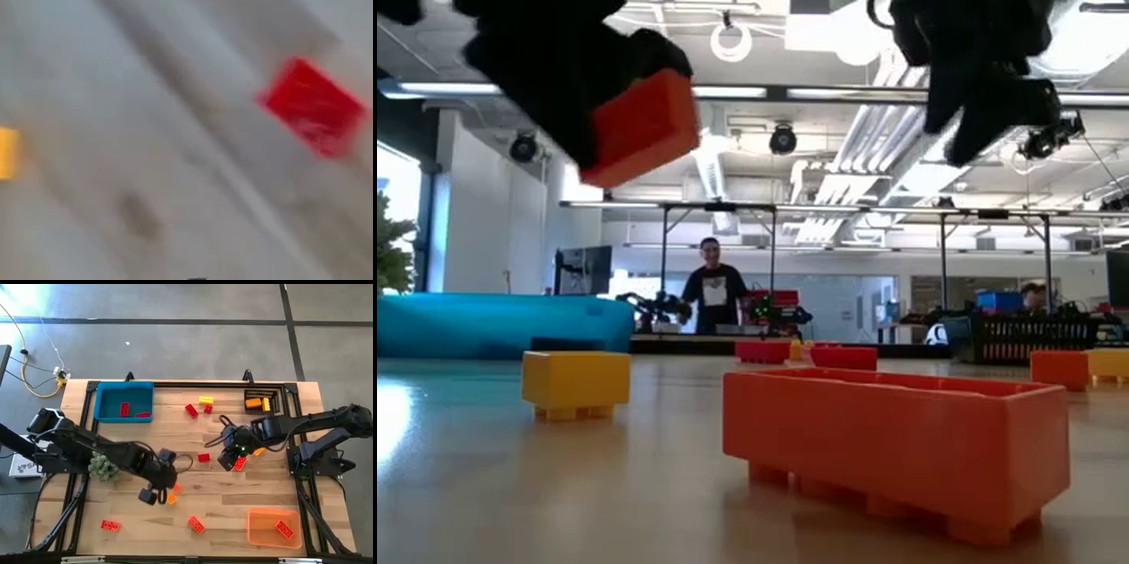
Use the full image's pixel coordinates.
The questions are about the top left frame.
**Question:** I'm curious how long the small red block @ (314, 102) is. In cm, please. Number only.
**Answer:** 5.1

**Question:** The small red block @ (314, 102): how wide? In cm, please. Number only.
**Answer:** 3.1

**Question:** Give me the range from the camera to the small red block @ (314, 102). In cm, please. Number only.
**Answer:** 25.0

